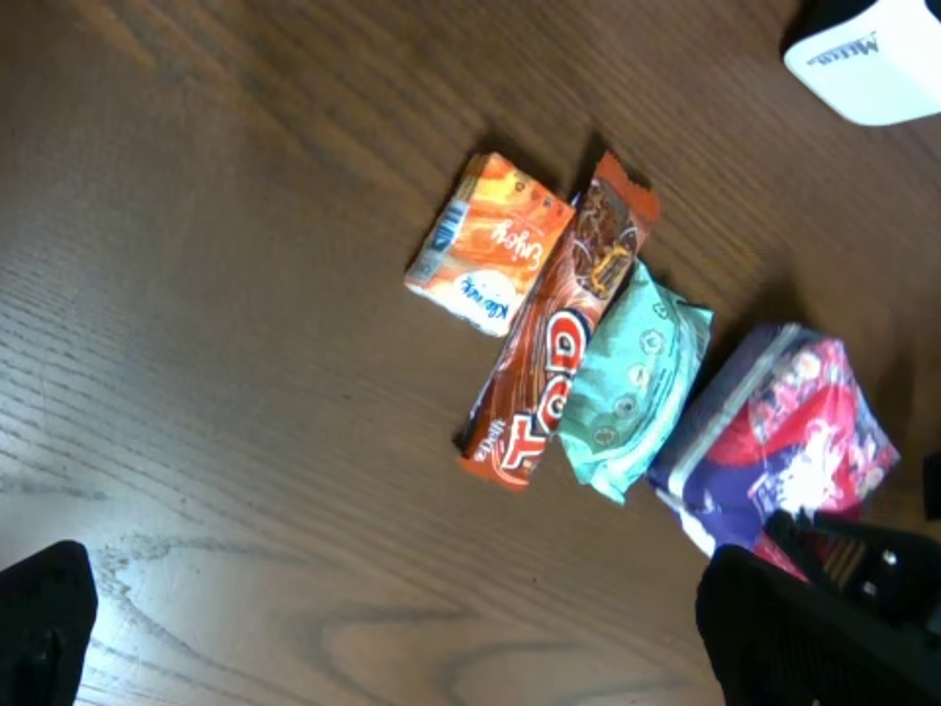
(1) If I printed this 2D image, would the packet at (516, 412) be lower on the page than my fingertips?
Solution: no
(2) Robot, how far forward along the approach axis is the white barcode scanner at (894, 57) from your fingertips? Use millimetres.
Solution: 277 millimeters
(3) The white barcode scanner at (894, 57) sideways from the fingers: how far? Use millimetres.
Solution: 250 millimeters right
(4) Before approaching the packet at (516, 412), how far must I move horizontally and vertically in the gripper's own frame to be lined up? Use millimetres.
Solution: 65 millimeters right, 101 millimeters down
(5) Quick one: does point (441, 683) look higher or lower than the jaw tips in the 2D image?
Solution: lower
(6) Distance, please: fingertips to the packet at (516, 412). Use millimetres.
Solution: 247 millimeters
